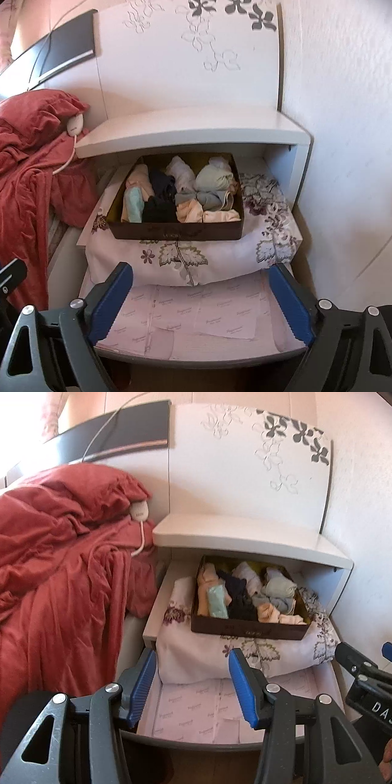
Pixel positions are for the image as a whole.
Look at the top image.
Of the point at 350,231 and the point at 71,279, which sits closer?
the point at 350,231

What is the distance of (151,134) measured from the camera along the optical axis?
0.36m

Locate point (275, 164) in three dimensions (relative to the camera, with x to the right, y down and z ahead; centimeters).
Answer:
(23.1, -9.3, 51.5)

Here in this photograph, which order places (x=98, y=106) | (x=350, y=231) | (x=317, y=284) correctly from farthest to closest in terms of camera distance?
1. (x=98, y=106)
2. (x=317, y=284)
3. (x=350, y=231)

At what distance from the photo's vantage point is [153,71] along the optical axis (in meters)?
0.47

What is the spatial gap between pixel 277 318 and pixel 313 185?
311 mm

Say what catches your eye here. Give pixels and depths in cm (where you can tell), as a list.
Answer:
- white wall (372, 149)
- folded floral cloth (210, 258): 34.9 cm
- dark brown box (176, 234): 36.1 cm
- rumpled red blanket (0, 180)

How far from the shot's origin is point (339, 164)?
27.2 cm

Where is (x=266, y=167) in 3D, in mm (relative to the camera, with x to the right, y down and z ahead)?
(227, -97, 586)

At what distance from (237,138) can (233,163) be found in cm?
14.9

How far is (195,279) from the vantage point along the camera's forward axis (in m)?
0.35

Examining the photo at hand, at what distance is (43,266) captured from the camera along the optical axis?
0.27 m

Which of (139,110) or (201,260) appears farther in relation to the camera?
(139,110)

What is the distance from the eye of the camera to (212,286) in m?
0.40

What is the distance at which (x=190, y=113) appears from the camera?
46.2 centimetres

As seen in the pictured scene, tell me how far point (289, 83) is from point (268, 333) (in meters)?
0.64

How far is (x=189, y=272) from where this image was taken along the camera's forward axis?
35.5 centimetres

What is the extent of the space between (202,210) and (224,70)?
1.358ft
